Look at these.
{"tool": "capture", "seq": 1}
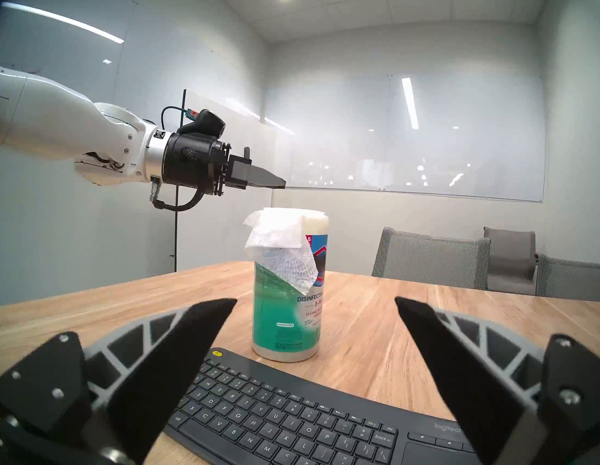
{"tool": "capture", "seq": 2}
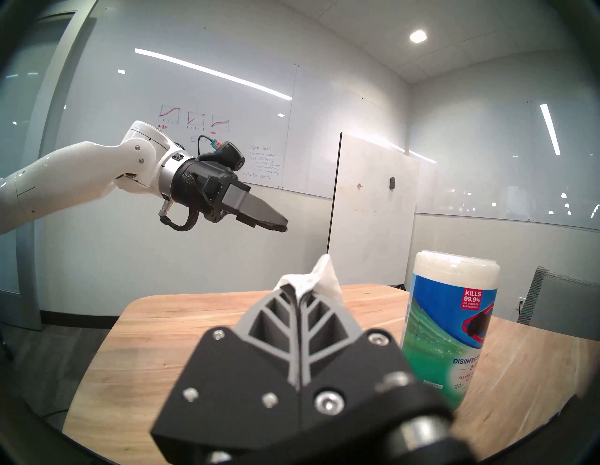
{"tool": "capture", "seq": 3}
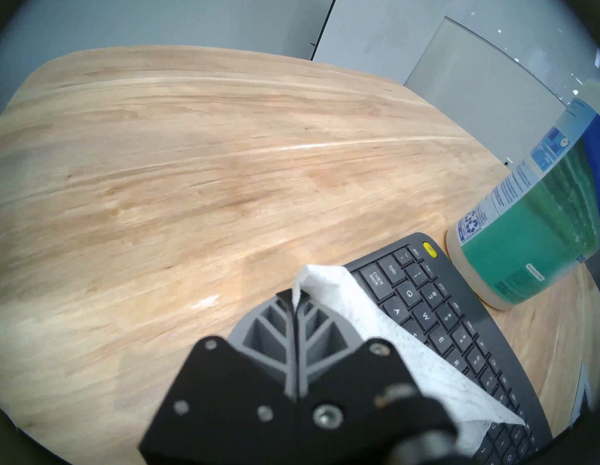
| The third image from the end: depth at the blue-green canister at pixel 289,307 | 1.2 ft. |
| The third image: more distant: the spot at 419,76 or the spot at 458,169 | The spot at 419,76. |
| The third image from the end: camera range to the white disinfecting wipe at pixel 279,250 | 1.1 ft. |
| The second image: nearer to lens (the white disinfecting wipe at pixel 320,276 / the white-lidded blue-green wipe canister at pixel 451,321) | The white disinfecting wipe. |
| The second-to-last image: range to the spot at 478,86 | 7.0 ft. |
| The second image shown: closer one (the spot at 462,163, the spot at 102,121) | The spot at 102,121. |
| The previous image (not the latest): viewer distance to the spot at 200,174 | 1.0 ft. |
